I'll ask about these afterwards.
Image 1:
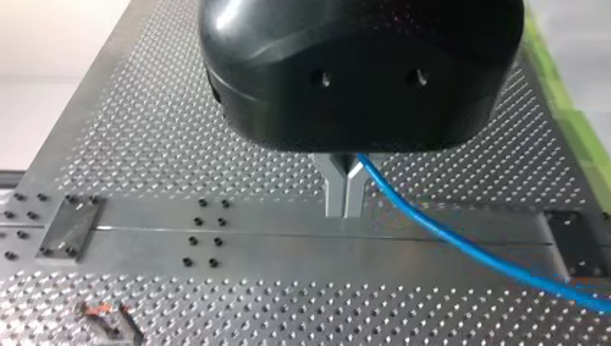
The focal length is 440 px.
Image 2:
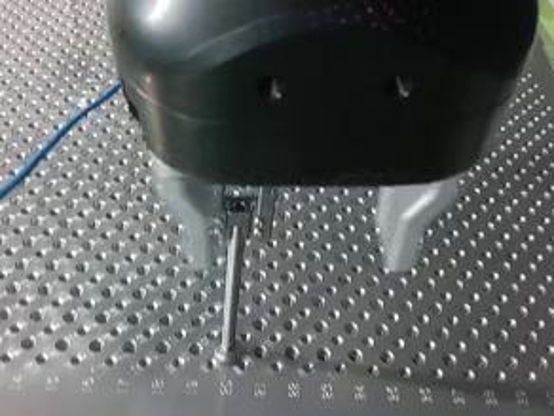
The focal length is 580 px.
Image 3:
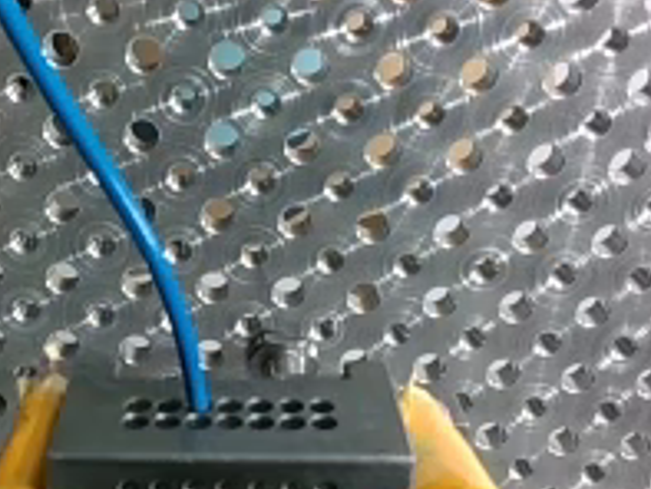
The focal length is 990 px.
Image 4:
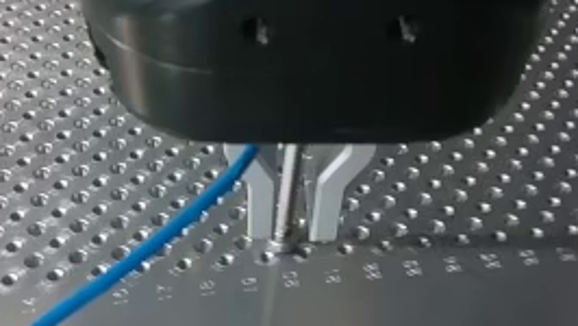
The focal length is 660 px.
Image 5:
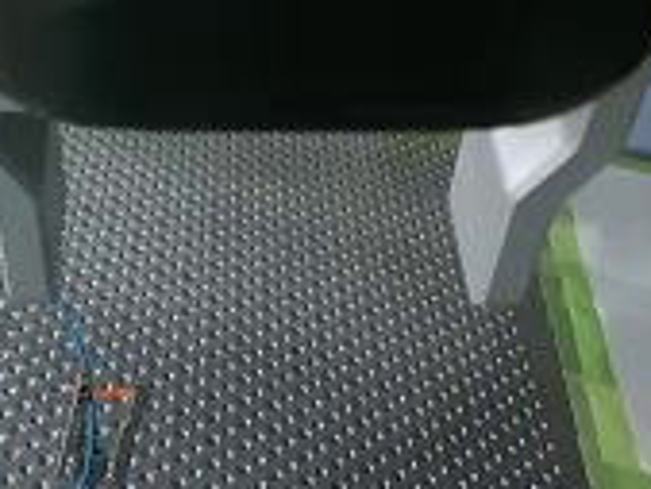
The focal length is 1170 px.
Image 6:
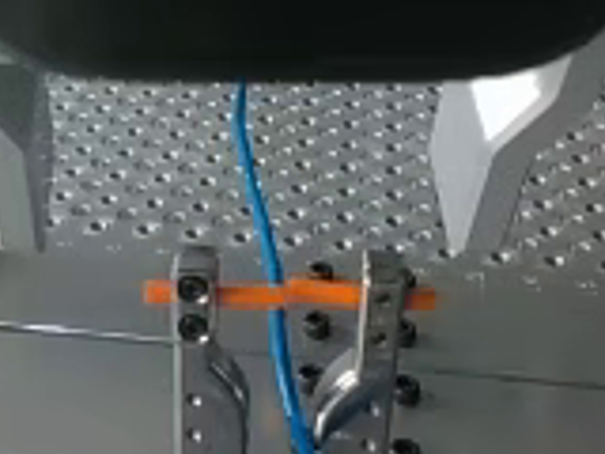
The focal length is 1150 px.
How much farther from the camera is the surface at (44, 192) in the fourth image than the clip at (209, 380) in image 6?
165 millimetres
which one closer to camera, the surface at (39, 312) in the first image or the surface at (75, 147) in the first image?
the surface at (39, 312) in the first image
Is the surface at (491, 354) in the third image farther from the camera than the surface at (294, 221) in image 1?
no
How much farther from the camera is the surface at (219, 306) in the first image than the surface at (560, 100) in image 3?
232 millimetres
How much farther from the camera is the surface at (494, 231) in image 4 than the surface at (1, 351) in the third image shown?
81 millimetres
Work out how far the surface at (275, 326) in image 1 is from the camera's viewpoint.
469 millimetres
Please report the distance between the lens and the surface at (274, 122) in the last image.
543 millimetres
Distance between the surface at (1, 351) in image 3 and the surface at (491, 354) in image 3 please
134 millimetres
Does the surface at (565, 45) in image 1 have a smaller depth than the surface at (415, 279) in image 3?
no
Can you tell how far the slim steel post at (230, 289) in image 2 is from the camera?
306 millimetres
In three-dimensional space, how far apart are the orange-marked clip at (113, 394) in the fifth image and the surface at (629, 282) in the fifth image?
492 millimetres
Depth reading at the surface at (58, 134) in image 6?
527 millimetres
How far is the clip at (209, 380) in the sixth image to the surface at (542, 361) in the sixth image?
258 millimetres
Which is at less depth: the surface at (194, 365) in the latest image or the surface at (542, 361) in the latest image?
the surface at (194, 365) in the latest image
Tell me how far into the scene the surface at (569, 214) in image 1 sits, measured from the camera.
570 millimetres
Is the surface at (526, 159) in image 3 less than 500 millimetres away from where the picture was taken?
yes
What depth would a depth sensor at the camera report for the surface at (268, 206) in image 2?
269 millimetres
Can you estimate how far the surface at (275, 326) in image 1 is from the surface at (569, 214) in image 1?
403 millimetres
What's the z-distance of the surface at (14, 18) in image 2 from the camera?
608 millimetres
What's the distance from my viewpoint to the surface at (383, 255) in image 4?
327 millimetres
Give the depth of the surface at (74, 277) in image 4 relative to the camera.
299 millimetres
